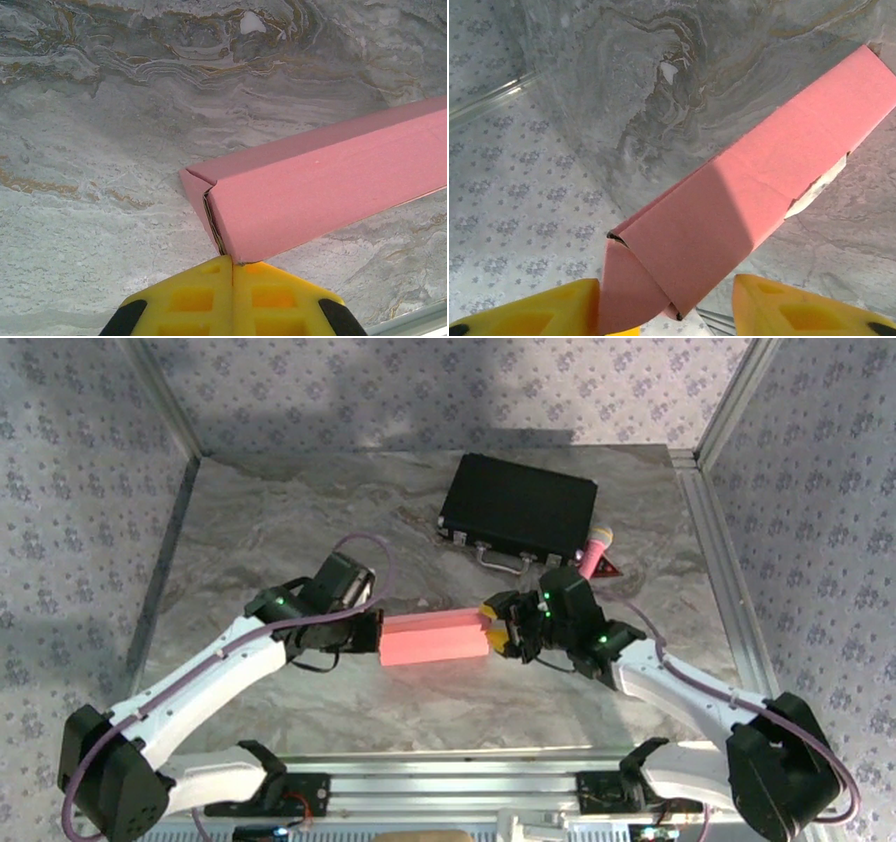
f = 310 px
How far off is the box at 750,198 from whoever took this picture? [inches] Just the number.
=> 3.7
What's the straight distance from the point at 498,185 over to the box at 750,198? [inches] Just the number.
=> 30.0
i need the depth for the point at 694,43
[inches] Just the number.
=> 8.3
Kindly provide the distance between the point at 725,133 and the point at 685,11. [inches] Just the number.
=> 3.6
